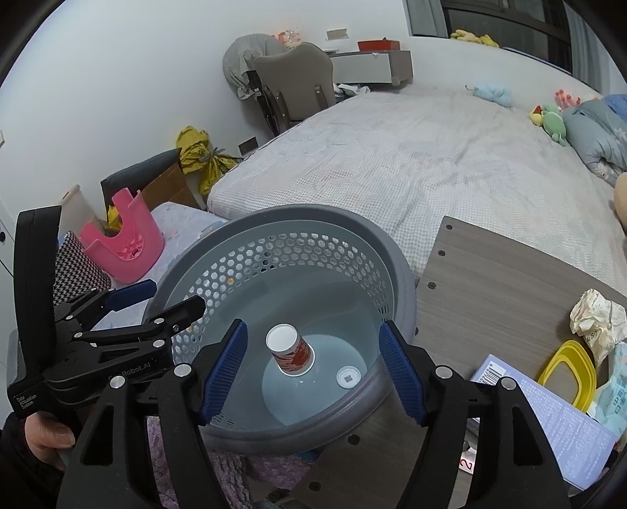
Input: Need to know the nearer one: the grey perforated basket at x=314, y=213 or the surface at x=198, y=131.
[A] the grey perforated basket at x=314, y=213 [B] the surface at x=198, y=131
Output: [A]
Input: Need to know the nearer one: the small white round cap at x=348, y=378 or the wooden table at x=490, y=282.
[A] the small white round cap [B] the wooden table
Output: [B]
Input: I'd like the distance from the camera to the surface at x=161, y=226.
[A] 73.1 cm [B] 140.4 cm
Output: [A]
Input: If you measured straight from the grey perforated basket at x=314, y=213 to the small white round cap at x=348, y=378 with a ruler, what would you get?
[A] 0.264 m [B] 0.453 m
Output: [A]
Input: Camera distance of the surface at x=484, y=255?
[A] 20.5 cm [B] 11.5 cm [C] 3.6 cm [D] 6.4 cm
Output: [A]
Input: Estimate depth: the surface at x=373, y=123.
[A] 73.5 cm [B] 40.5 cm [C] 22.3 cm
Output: [A]
